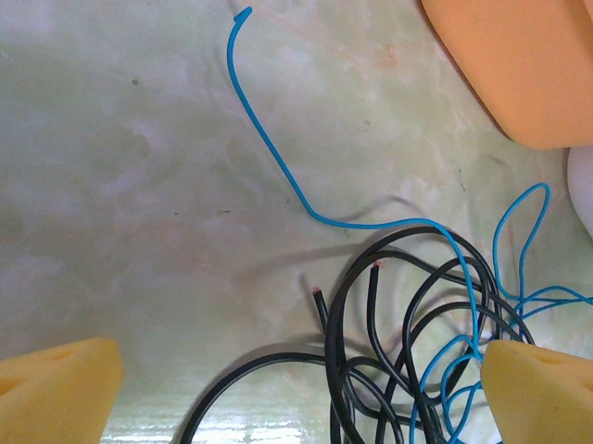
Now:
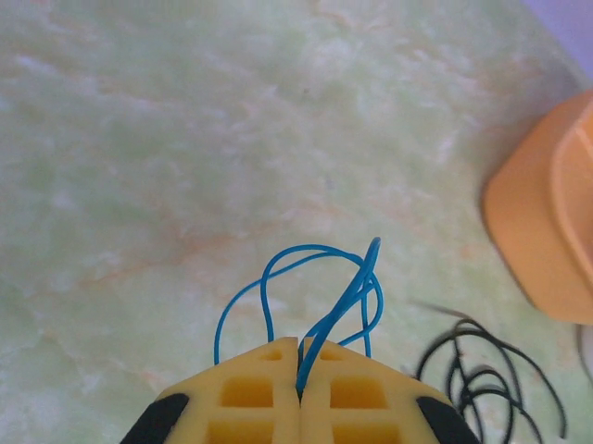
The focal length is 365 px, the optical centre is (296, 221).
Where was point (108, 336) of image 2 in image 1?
out of view
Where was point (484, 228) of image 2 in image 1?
[417, 13]
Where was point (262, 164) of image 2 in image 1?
out of view
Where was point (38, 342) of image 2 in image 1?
out of view
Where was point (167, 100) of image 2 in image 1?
out of view
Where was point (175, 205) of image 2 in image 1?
out of view
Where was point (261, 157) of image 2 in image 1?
out of view
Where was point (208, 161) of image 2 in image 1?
out of view
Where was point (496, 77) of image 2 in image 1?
out of view
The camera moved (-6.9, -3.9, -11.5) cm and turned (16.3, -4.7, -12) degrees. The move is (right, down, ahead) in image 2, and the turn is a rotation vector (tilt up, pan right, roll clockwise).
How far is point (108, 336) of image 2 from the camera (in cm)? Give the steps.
Match in image 1: out of view, so can't triangulate
Depth ~ 16.2 cm
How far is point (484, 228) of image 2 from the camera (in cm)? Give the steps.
Match in image 1: (417, 13)
Lens distortion: small
Corrected for the turn = (417, 13) rotated by (-16.3, 4.7, 12) degrees = (465, 159)
Disparity in y = 159 - 228 = -69 px
Pixels from centre = 159 - 221 = -62 px
Depth = (focal length * move down - pixels from centre * move ahead) / disparity = (365 * (-3.9) - (-62) * (-11.5)) / (-69) = (-1423.5 - 713) / (-69) = -2136.5 / (-69) = 31.0 cm
